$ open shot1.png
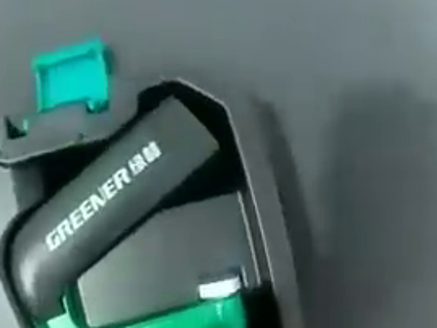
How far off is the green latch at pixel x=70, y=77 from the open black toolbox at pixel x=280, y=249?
about 0.095 metres

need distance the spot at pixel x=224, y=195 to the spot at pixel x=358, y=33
about 0.100 metres

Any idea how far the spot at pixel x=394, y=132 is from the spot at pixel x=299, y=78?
about 0.046 metres

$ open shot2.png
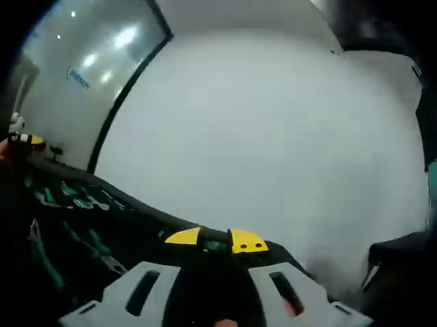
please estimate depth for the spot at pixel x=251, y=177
about 0.601 metres

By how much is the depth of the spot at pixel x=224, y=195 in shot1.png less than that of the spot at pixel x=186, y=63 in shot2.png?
0.773 metres

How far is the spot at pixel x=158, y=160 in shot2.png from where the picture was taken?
about 0.708 metres

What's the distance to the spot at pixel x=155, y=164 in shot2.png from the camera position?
about 0.706 metres

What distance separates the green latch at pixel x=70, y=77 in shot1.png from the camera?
about 0.115 metres

